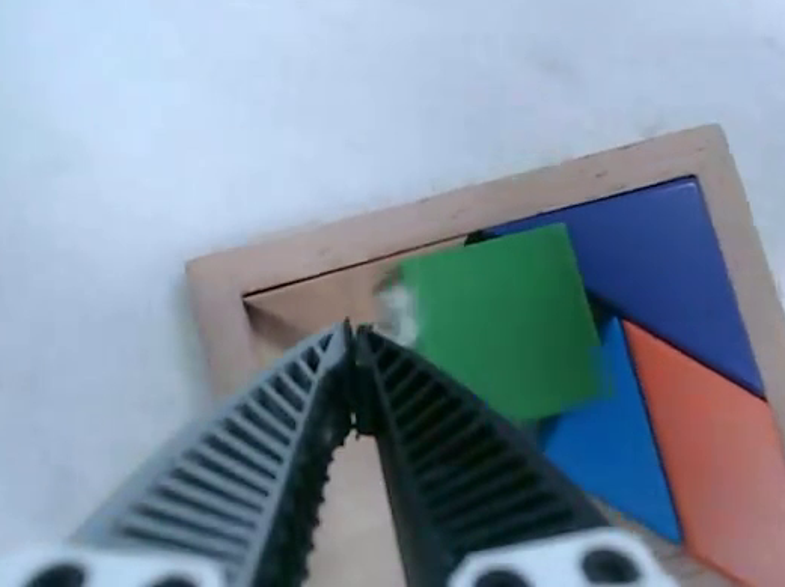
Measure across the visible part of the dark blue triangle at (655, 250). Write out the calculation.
True span ≈ 3.4 cm
Edge pixels: (619, 318), (695, 179)
Span in the image = √((695 - 619)² + (318 - 179)²) = 158 px
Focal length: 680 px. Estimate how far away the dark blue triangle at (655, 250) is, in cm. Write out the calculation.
Depth = focal length × true span / span in the image = 680 × 3.4 / 158 = 14.6 cm
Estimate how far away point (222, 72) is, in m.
0.16
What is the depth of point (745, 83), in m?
0.16
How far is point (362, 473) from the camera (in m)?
0.14
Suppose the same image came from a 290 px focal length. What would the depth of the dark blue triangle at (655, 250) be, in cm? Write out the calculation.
Depth = focal length × true span / span in the image = 290 × 3.4 / 158 = 6.2 cm
